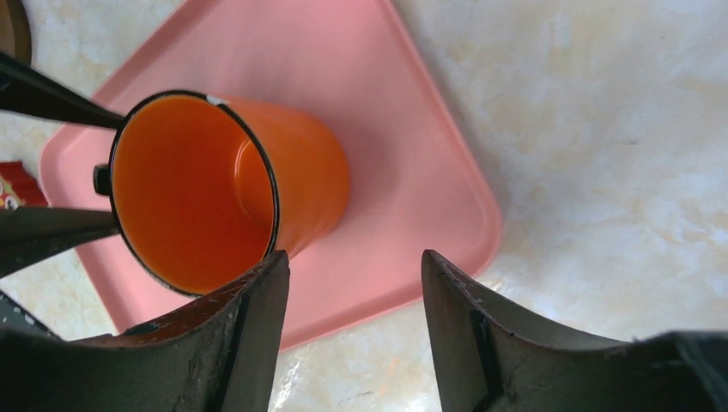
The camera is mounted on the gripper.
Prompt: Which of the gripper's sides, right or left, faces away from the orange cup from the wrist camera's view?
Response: Right.

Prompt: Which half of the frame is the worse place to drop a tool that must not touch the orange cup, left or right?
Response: Left.

